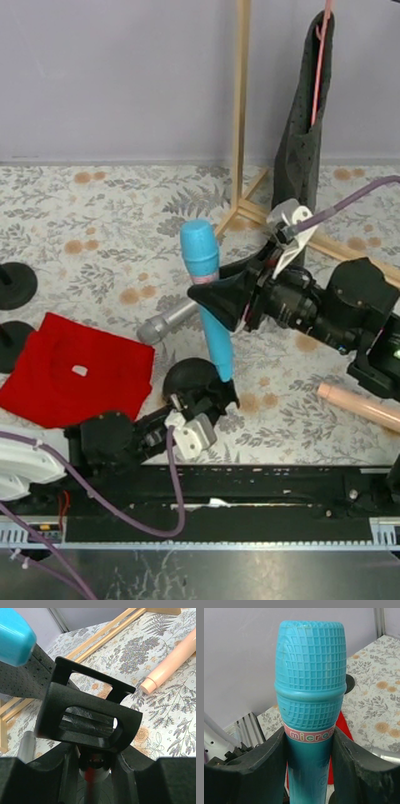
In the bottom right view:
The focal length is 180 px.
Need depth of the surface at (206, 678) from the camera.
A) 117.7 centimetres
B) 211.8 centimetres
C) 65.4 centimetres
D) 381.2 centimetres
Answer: C
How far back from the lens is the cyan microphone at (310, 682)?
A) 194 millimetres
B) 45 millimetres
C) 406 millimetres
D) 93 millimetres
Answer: D
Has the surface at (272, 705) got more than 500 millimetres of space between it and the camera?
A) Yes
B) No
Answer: A
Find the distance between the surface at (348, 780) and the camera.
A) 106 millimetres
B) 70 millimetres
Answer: B
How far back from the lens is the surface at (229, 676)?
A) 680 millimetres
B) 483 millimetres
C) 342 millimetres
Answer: A
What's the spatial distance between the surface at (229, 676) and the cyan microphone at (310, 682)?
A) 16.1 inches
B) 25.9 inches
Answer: B
